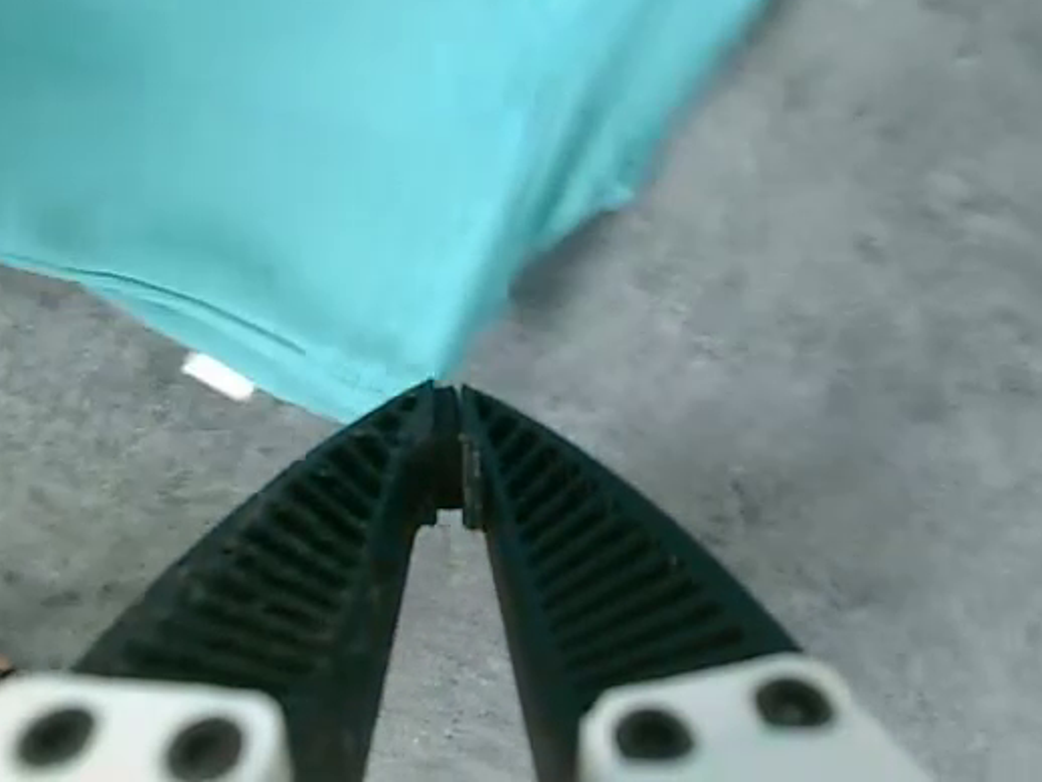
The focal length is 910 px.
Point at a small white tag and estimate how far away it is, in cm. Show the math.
Location: (216, 376)
Endpoints: (185, 358), (250, 395)
Apparent size = sqrt((250 - 185)**2 + (395 - 358)**2) = 75 px
Real size ~ 1.8 cm
Depth = focal length * real size / apparent size = 910 * 1.8 / 75 = 21.8 cm
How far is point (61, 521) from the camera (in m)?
0.240
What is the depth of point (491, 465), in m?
0.113
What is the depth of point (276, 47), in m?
0.187
